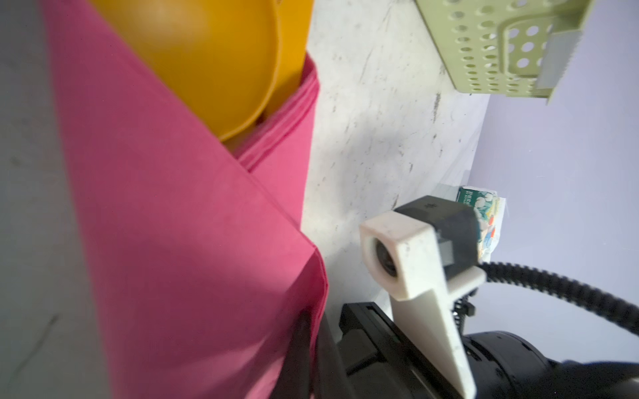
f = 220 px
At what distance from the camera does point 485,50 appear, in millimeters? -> 172 mm
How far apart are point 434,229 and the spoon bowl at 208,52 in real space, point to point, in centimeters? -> 9.4 cm
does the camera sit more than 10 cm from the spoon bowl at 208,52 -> no
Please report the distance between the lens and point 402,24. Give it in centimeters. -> 14.4 cm
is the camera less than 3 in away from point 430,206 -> no
